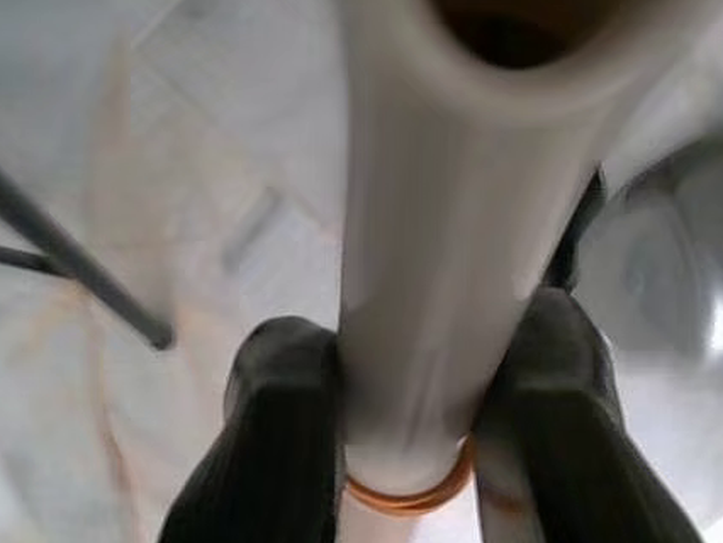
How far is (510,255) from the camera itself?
0.06 m

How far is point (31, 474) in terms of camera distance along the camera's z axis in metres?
0.79

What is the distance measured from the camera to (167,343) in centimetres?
69.5

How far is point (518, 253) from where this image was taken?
2.52 inches

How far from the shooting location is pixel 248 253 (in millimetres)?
657

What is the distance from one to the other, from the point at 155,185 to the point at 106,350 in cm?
18.8

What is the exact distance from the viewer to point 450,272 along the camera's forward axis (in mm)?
65

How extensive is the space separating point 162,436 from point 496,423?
714 millimetres

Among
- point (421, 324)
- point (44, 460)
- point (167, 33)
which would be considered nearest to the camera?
point (421, 324)

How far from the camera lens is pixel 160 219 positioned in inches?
26.15

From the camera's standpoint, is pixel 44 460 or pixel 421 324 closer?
pixel 421 324

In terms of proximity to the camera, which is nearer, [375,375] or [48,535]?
[375,375]

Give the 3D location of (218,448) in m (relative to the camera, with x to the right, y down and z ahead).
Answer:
(-0.015, 0.018, 0.070)

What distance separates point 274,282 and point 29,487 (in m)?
0.41

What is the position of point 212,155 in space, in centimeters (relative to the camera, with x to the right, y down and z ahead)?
(-13.7, -10.6, 64.5)

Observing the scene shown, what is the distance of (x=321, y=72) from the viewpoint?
0.62 m

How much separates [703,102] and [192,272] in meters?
0.47

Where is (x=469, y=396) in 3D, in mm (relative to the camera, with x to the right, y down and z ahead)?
(13, 15, 84)

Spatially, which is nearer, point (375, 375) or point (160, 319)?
point (375, 375)

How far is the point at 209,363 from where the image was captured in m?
0.69

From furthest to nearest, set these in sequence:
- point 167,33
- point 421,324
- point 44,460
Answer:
point 44,460, point 167,33, point 421,324

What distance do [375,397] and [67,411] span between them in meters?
0.76

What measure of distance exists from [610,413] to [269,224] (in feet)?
1.94
